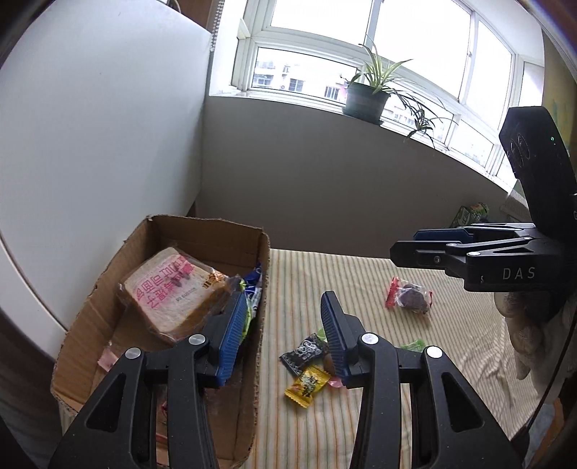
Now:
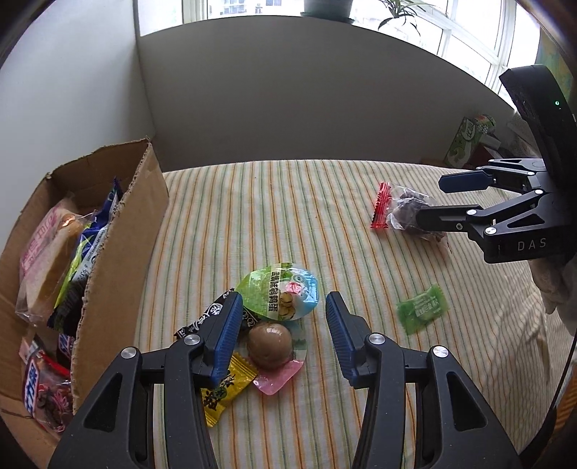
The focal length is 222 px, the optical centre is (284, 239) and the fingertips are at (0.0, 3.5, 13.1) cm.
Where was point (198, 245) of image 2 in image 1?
[287, 306]
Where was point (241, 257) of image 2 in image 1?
[316, 316]
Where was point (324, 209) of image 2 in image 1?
[359, 291]
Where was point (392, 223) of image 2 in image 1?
[398, 302]
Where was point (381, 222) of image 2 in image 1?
[391, 302]
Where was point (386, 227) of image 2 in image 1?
[393, 305]
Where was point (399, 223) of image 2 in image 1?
[401, 302]
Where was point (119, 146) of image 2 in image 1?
[235, 225]
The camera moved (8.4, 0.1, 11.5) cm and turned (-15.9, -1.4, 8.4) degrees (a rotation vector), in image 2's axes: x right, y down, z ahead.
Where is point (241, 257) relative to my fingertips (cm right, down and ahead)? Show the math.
Match in image 1: (316, 316)
Lens distortion: small
With the camera's turn undone = (316, 316) rotated by (15.9, 1.4, -8.4) degrees = (326, 246)
Shift in x = 326 - 241 = 85 px
Pixels from centre = 326 - 284 = 42 px
Depth = (focal length * move right - pixels from centre * move ahead) / shift = (222 * 8.4 - 42 * 11.5) / 85 = (1864.8 - 483) / 85 = 1381.8 / 85 = 16.3 cm
Right of the camera = (x - centre x) * depth / focal length = (241 - 284) * 16.3 / 222 = -3.2 cm
Down from the camera = (y - centre y) * depth / focal length = (257 - 239) * 16.3 / 222 = 1.3 cm
Offset = (right, down, depth) - fingertips = (-3.2, 1.3, 16.3) - (0.0, 3.5, 13.1) = (-3.2, -2.2, 3.2) cm
Between the fingers? no
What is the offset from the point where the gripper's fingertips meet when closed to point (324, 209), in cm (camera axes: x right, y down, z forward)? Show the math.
Match in image 1: (359, 291)
Lens distortion: too large to triangulate
Depth: about 18.9 cm
Right of the camera = (x - centre x) * depth / focal length = (324 - 284) * 18.9 / 222 = 3.4 cm
Down from the camera = (y - centre y) * depth / focal length = (209 - 239) * 18.9 / 222 = -2.6 cm
Offset = (right, down, depth) - fingertips = (3.4, -2.6, 18.9) - (0.0, 3.5, 13.1) = (3.4, -6.1, 5.8) cm
Between the fingers? no
